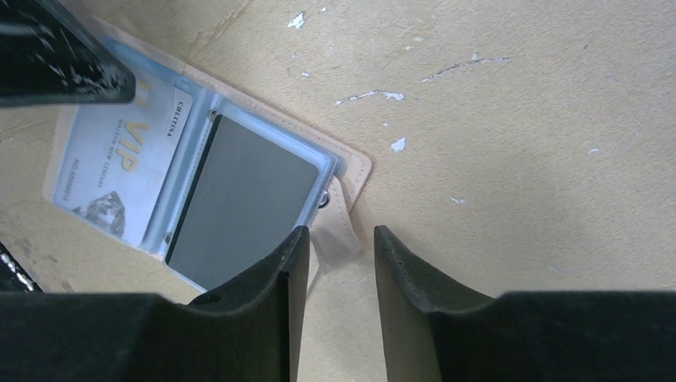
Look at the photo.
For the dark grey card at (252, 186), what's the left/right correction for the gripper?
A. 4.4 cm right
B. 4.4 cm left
B
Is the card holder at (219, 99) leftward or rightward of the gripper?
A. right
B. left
B
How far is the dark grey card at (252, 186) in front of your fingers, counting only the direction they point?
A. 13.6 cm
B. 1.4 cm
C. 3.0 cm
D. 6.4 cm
C
